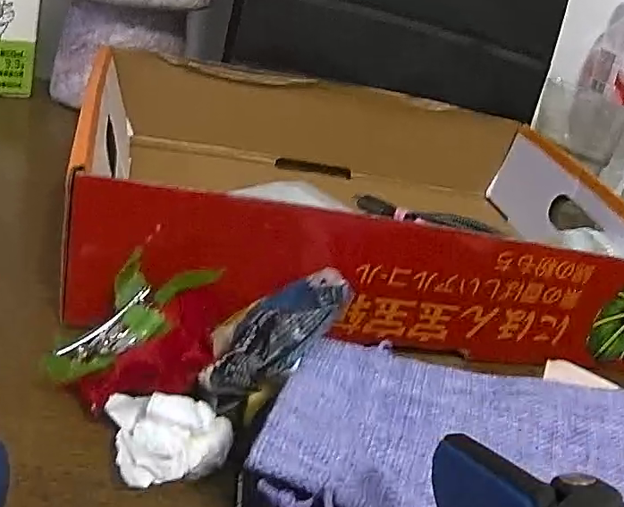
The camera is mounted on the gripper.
What's the depth of the lilac knitted pouch at [467, 401] in this frame, in m? Digits only. 0.218
The crumpled white tissue at [172, 435] — depth, in m? Digits only. 0.205
which one is more distant the surface at [117, 9] or the surface at [29, 231] surface at [117, 9]
What is the distance between the camera and the surface at [542, 139], in m? Digits only. 0.492
